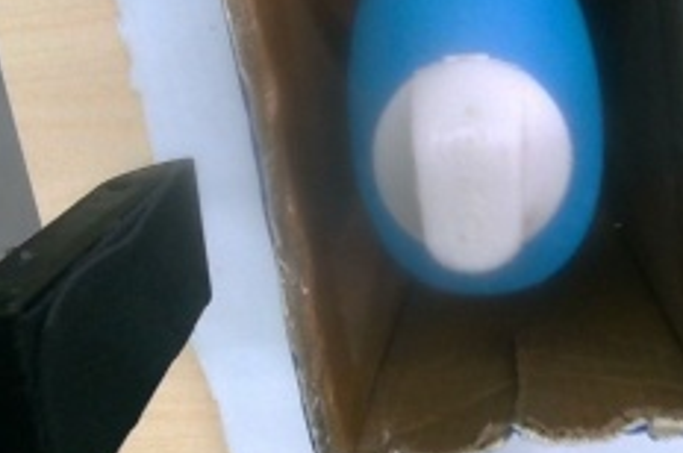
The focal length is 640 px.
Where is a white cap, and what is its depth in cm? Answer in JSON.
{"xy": [469, 133], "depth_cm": 9.6}
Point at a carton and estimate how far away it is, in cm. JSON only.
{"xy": [593, 357], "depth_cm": 16.7}
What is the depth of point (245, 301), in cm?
32.7
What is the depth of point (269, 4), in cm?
14.7
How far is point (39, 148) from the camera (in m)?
0.35
